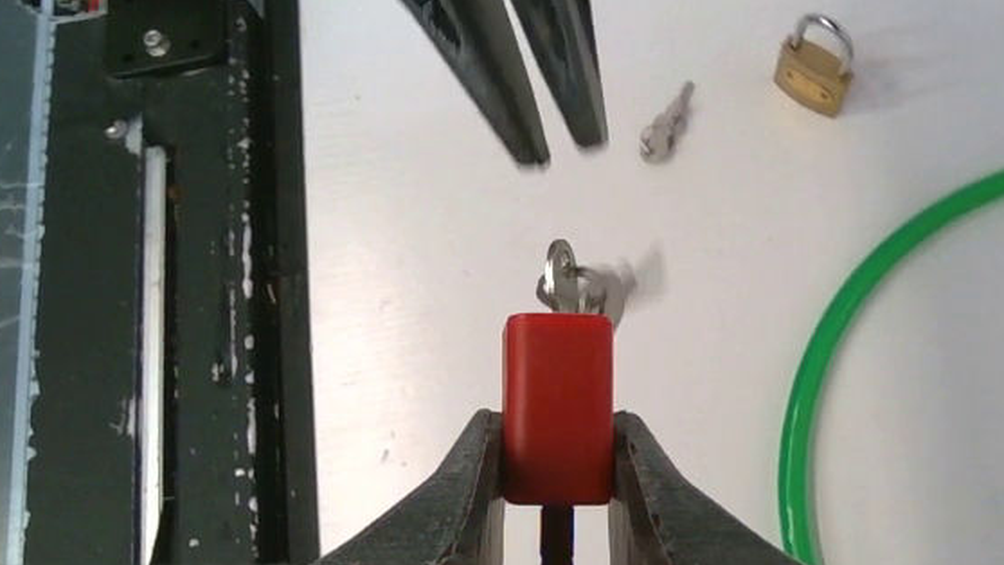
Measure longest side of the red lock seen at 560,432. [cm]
About 3.0 cm, I think.
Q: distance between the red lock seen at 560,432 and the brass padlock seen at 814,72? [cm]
Estimated: 30.4 cm.
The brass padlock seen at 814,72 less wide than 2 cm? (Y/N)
N
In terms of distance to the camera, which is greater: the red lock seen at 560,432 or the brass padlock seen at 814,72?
The brass padlock, it's more distant.
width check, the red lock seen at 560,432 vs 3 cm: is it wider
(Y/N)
N
